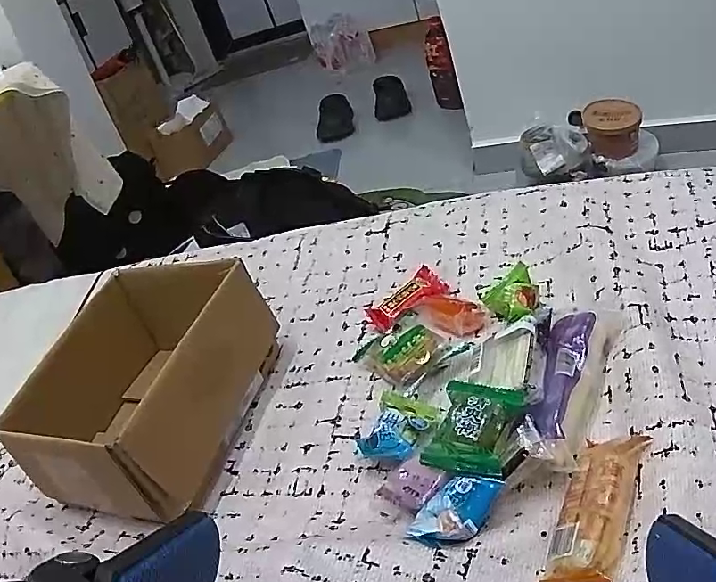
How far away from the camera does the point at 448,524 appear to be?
36.6 centimetres

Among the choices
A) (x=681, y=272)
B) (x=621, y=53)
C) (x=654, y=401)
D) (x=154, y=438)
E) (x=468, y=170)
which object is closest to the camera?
(x=654, y=401)

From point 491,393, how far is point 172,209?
59.21 inches

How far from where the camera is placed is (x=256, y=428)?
52.9 centimetres

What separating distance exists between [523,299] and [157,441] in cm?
28.7

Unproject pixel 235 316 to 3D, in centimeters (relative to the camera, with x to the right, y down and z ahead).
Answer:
(-9.8, 2.0, 53.0)

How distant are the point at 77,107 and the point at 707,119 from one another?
5.905ft

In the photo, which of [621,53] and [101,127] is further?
[101,127]

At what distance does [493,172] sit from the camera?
1650mm

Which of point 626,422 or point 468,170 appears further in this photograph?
point 468,170

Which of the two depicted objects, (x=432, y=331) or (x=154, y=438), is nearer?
(x=154, y=438)

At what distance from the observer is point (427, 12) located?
2.630m

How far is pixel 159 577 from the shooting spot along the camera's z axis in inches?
4.01

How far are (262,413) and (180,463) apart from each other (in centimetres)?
10.3

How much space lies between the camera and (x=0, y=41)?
1.654 m

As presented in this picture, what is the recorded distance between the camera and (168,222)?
1737mm

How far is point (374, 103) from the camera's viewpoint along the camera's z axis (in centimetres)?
224.0

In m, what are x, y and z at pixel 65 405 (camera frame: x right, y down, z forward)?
(-0.262, 0.096, 0.546)

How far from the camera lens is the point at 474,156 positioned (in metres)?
1.648

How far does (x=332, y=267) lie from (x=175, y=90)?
2.925 m

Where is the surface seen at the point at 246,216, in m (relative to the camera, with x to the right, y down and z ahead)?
(-0.234, -0.158, 1.381)

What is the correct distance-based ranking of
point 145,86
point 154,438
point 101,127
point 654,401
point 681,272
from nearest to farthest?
point 654,401 < point 154,438 < point 681,272 < point 101,127 < point 145,86

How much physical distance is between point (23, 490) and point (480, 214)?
1.700ft
